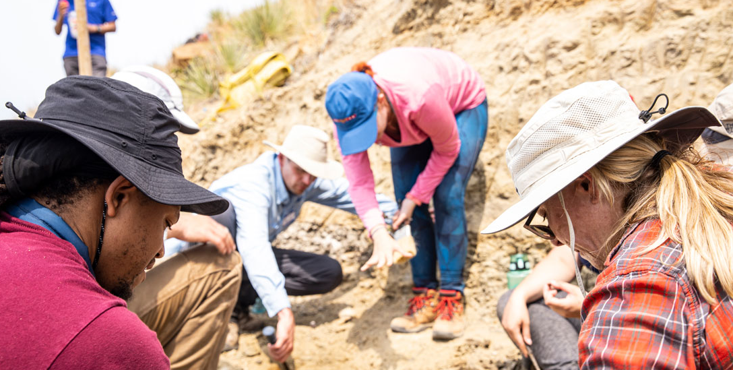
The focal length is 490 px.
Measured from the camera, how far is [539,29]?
3.71 metres

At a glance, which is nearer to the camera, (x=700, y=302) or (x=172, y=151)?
(x=700, y=302)

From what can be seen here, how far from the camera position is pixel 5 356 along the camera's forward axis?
88cm

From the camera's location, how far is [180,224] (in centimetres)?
235

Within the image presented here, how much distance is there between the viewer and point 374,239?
2746mm

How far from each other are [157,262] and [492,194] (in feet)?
7.39

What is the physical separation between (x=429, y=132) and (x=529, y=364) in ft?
4.03

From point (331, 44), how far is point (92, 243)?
5.26m

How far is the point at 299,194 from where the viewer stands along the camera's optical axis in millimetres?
3253

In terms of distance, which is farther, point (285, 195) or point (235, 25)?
point (235, 25)

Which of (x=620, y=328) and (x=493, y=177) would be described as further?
(x=493, y=177)

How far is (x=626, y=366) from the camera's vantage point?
91 centimetres

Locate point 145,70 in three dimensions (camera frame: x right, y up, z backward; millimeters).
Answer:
(-1138, 589, -2498)

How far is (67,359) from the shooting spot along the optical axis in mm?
905

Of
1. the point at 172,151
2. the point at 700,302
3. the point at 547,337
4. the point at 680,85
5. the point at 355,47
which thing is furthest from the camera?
the point at 355,47

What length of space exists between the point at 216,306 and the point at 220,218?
56 centimetres

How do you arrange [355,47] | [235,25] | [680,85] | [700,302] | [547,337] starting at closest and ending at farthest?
[700,302], [547,337], [680,85], [355,47], [235,25]

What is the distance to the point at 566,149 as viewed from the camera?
116 cm

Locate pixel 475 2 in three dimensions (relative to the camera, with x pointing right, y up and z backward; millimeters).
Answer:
(957, 1605, -4279)

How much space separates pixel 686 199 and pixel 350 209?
104 inches

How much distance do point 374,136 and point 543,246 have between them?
149 cm

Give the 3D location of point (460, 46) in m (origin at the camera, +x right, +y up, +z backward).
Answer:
(0.81, 1.19, -4.19)

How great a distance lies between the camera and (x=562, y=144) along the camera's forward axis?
117 centimetres
